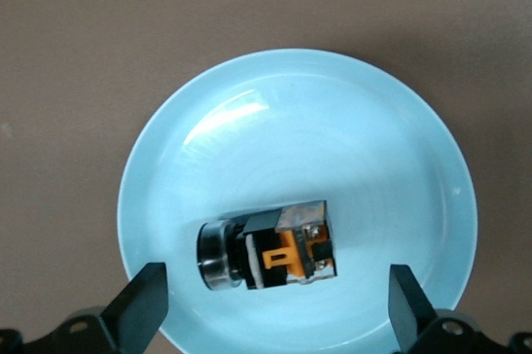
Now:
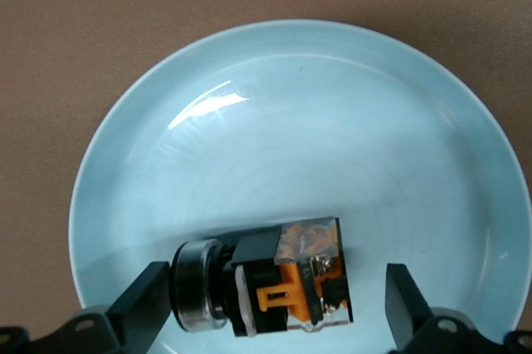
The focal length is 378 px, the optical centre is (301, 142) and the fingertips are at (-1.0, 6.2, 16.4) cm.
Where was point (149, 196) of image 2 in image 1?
[177, 189]
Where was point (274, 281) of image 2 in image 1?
[276, 246]
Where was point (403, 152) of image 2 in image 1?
[375, 148]
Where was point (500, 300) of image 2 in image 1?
[455, 261]
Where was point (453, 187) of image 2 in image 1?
[416, 175]
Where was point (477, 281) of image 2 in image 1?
[438, 248]
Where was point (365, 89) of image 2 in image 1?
[343, 100]
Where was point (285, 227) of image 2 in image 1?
[284, 208]
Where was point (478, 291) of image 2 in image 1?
[439, 255]
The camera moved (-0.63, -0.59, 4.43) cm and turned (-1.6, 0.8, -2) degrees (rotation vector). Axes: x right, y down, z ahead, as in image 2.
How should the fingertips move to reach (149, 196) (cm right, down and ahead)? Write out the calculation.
Same point in image 1: (177, 189)
Lens distortion: small
With the camera's turn undone = (177, 189) rotated by (1.6, -0.8, 2) degrees = (170, 174)
Shift in y = 174 - 196 = -22 px
Pixels from centre = 174 - 142 = 32 px
Depth = (focal length * move down - pixels from centre * move ahead) / shift = (378 * (-0.59) - 32 * 4.43) / (-22) = (-223.02 - 141.76) / (-22) = -364.78 / (-22) = 16.6 cm
Right of the camera = (x - centre x) * depth / focal length = (149 - 301) * 16.6 / 378 = -6.7 cm
Down from the camera = (y - centre y) * depth / focal length = (196 - 142) * 16.6 / 378 = 2.4 cm
Offset = (right, down, depth) - fingertips = (-6.7, 2.4, 16.6) - (-1.0, 6.2, 16.4) = (-5.7, -3.8, 0.2) cm
Between the fingers? no
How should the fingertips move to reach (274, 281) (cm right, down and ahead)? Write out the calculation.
Same point in image 1: (276, 246)
Lens distortion: small
With the camera's turn undone = (276, 246) rotated by (1.6, -0.8, 2) degrees = (267, 234)
Shift in y = 234 - 281 = -47 px
Pixels from centre = 234 - 142 = 92 px
Depth = (focal length * move down - pixels from centre * move ahead) / shift = (378 * (-0.59) - 92 * 4.43) / (-47) = (-223.02 - 407.56) / (-47) = -630.58 / (-47) = 13.4 cm
Right of the camera = (x - centre x) * depth / focal length = (274 - 301) * 13.4 / 378 = -1.0 cm
Down from the camera = (y - centre y) * depth / focal length = (281 - 142) * 13.4 / 378 = 4.9 cm
Offset = (right, down, depth) - fingertips = (-1.0, 4.9, 13.4) - (-1.0, 6.2, 16.4) = (0.0, -1.3, -3.0) cm
Between the fingers? maybe
